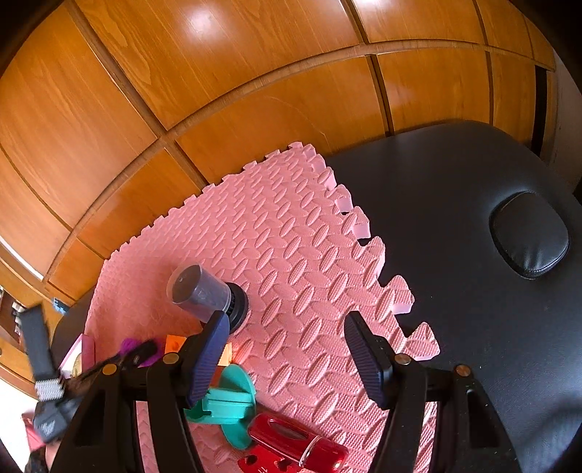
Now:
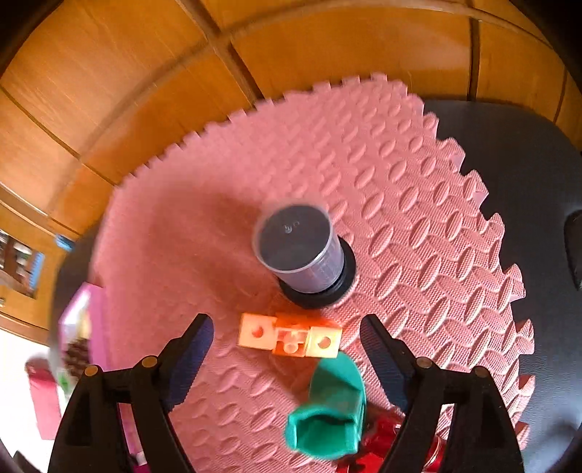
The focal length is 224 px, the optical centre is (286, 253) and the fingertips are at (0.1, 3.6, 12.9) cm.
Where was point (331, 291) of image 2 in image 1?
[226, 322]
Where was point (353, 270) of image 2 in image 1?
[246, 307]
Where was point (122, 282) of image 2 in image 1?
[107, 333]
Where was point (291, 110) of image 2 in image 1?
[223, 190]
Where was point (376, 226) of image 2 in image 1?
[265, 273]
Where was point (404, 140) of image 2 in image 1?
[298, 199]
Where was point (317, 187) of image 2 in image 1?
[230, 251]
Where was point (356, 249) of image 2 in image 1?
[250, 292]
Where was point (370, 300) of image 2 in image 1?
[258, 327]
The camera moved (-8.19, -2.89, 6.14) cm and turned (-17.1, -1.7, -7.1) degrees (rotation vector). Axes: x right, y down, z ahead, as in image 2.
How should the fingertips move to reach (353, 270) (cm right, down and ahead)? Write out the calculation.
Same point in image 1: (246, 307)
Lens distortion: small
With the camera's turn undone = (246, 307) rotated by (17.1, 1.7, 7.1) degrees = (252, 234)
Parallax in x = 252 - 353 = -101 px
Pixels from centre = 252 - 286 = -34 px
Depth = (focal length × move right - pixels from centre × move ahead) / parallax = (224 × (-8.19) - (-34) × 6.14) / (-101) = (-1834.56 - (-208.76)) / (-101) = -1625.8 / (-101) = 16.1 cm
Right of the camera ≈ 5.0 cm
Down from the camera ≈ 1.3 cm
From the fingertips = (right, down, depth) - fingertips = (5.0, 1.3, 16.1) - (0.1, 3.6, 12.9) = (4.9, -2.3, 3.2) cm
Between the fingers? no
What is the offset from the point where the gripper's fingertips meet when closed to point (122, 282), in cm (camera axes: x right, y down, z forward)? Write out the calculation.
Same point in image 1: (107, 333)
Lens distortion: too large to triangulate
Depth ≈ 25.1 cm
Right of the camera ≈ -23.0 cm
Down from the camera ≈ 4.0 cm
From the fingertips = (right, down, depth) - fingertips = (-23.0, 4.0, 25.1) - (0.1, 3.6, 12.9) = (-23.1, 0.4, 12.2) cm
Between the fingers? no
